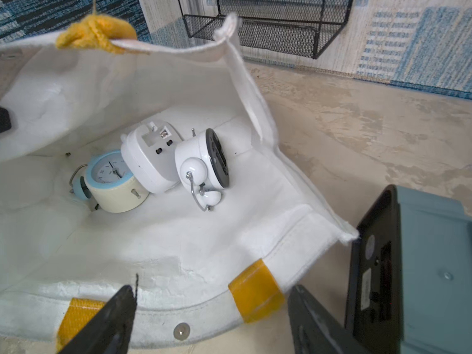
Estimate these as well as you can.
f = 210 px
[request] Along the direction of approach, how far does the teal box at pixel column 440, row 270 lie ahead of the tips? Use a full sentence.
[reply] The forward distance from the fingertips along the tool axis to the teal box at pixel column 440, row 270 is 3.1 centimeters.
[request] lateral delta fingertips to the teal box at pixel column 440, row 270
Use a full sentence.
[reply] The horizontal offset in the image from the tool tip to the teal box at pixel column 440, row 270 is 14.0 centimeters to the right.
